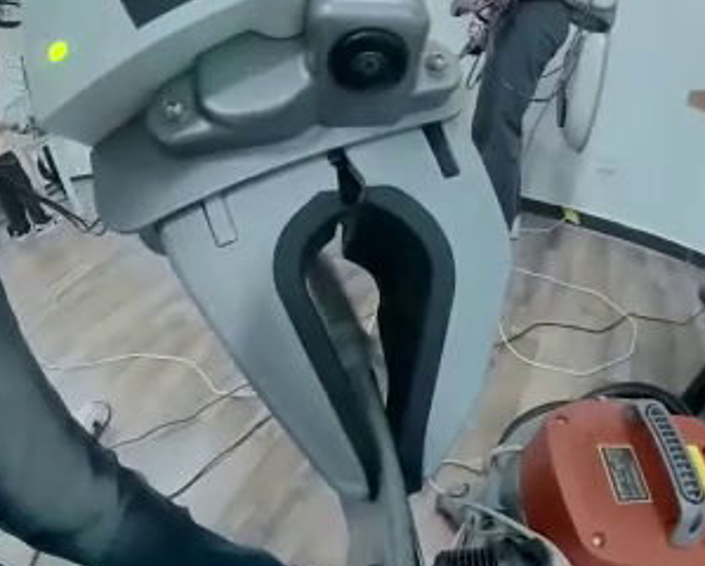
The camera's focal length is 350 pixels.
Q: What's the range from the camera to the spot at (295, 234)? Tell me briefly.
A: It's 116mm away.
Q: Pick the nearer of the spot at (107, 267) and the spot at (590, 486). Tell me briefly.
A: The spot at (590, 486) is closer.
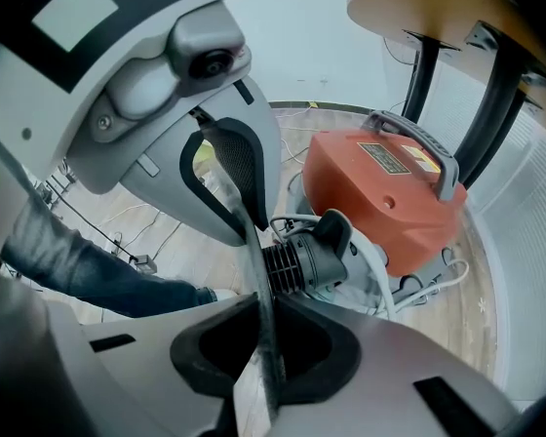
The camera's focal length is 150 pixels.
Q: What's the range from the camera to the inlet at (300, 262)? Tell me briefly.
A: It's 123mm away.
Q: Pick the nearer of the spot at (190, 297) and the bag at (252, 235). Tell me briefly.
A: The bag at (252, 235) is closer.
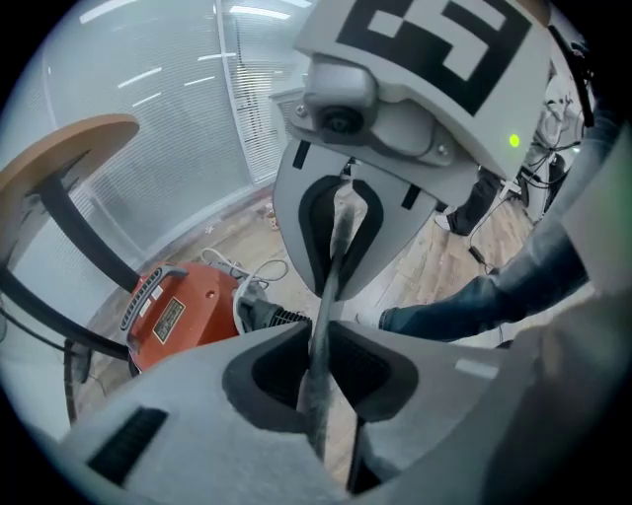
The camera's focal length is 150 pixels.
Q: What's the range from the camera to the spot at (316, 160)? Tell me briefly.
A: It's 94mm away.
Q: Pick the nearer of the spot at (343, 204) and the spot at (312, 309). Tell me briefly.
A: The spot at (312, 309) is closer.
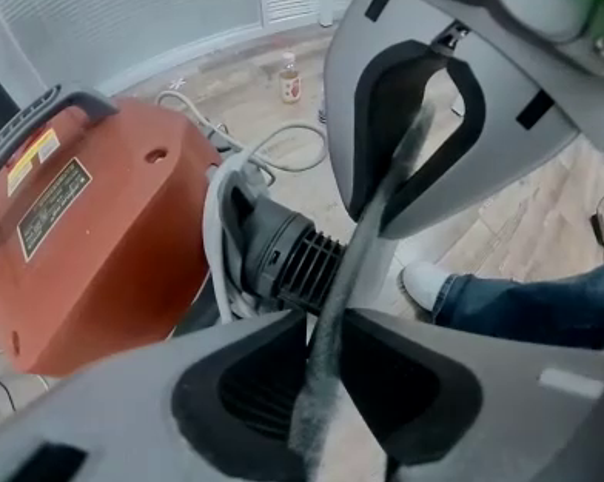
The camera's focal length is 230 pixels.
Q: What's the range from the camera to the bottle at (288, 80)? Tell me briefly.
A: It's 622mm away.
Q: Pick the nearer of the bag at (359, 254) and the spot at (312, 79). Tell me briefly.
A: The bag at (359, 254) is closer.
